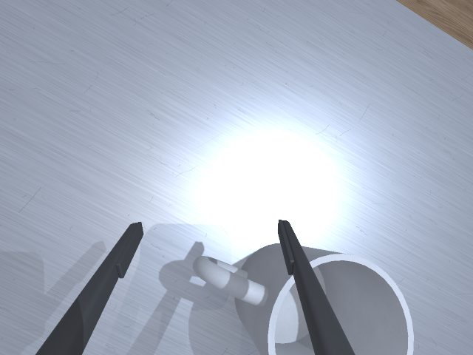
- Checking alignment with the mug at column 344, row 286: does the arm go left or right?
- right
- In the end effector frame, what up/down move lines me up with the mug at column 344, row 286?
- 6.7cm down
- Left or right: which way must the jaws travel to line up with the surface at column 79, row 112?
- left
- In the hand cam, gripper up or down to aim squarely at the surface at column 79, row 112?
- up
